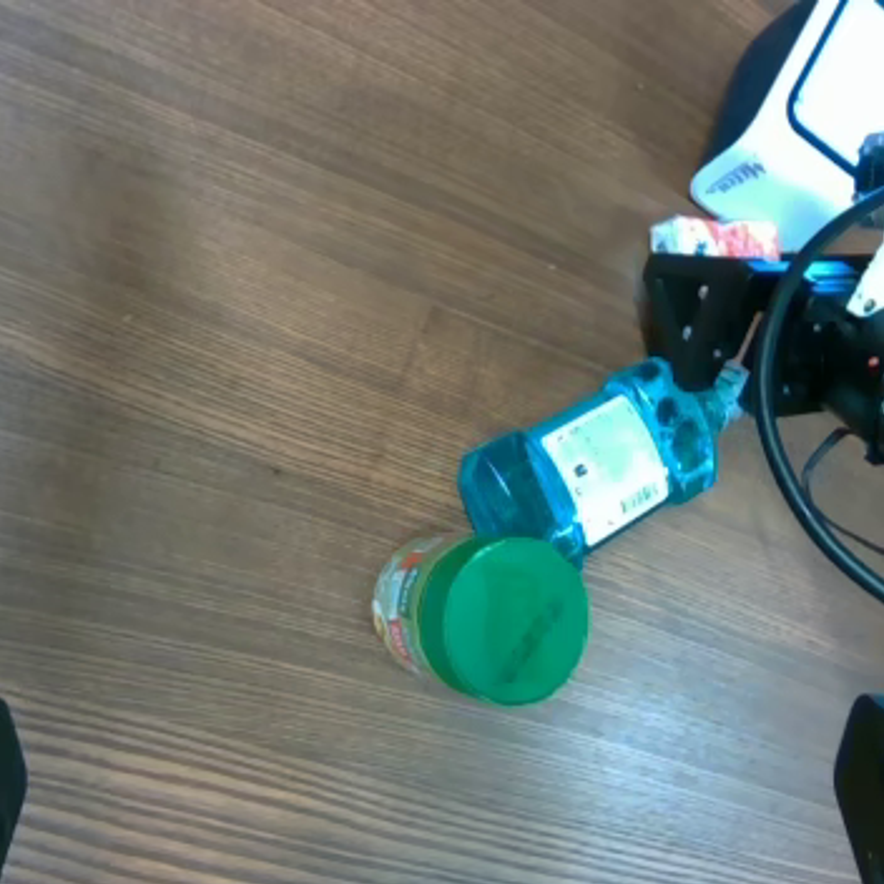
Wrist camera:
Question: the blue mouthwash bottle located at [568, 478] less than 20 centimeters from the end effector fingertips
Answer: No.

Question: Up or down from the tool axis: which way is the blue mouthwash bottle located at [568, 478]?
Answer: Down.

